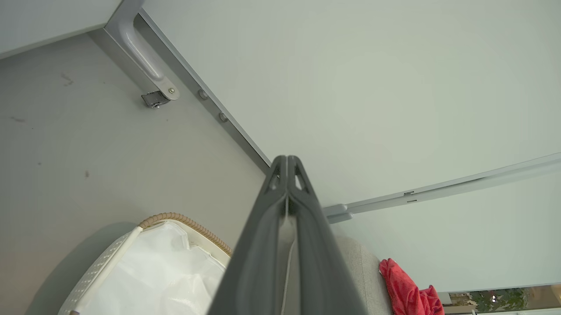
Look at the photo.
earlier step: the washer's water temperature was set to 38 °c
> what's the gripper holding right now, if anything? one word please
nothing
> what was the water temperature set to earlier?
38 °c
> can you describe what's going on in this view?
a grey gripper with its fingers together points into a scene with big pale panels and a grey surface. there's a basket with a white lining near the bottom, and some crumpled red fabric off to the right. a bit of greenery shows in the bottom right corner.
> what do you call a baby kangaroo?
a joey
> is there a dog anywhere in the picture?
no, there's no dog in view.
> What's the distance to the point at (x=405, y=291) from the camera position? (Unit: inches)
20.4 in.
